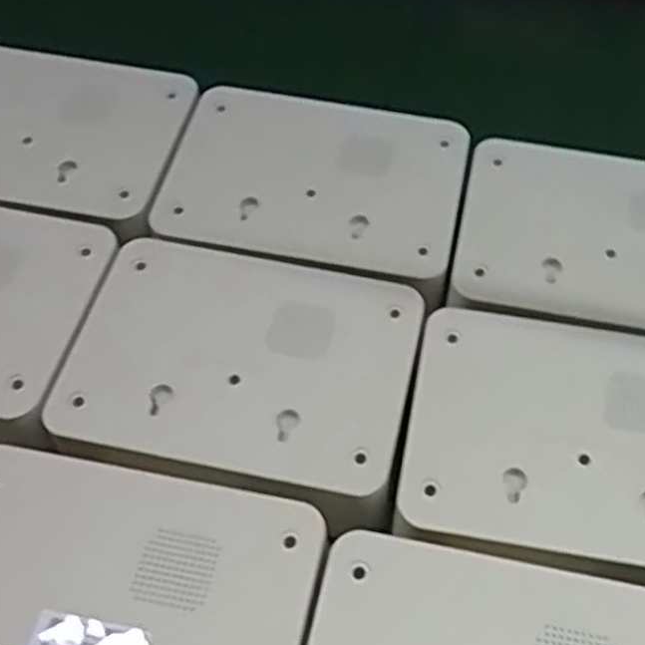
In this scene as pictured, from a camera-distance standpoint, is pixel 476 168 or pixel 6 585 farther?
pixel 476 168

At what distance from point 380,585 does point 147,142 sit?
0.783 ft

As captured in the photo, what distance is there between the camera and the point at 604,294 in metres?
0.346

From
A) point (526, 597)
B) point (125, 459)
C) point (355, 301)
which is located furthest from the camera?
point (355, 301)

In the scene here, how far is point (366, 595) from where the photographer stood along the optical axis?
0.278 meters

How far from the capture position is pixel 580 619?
269 millimetres

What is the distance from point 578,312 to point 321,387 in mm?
116

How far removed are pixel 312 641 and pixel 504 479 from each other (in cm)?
9.4

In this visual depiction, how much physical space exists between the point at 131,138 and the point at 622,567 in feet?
0.964

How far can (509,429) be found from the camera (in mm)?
311

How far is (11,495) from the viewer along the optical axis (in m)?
0.302

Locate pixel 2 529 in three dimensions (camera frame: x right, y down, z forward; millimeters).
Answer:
(-116, 76, 295)

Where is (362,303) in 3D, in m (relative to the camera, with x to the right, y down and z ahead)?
(0.017, -0.008, 0.344)

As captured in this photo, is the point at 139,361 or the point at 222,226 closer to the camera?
the point at 139,361

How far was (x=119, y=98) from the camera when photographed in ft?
1.357

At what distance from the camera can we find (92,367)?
33.0cm

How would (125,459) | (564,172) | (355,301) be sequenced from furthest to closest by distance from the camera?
(564,172)
(355,301)
(125,459)

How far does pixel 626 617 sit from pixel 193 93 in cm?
31.7

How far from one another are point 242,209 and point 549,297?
0.144m

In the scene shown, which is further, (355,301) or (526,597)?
(355,301)

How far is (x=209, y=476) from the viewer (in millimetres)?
304

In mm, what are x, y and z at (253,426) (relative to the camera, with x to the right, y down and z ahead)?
(-27, 41, 315)

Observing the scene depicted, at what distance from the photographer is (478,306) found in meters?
0.344
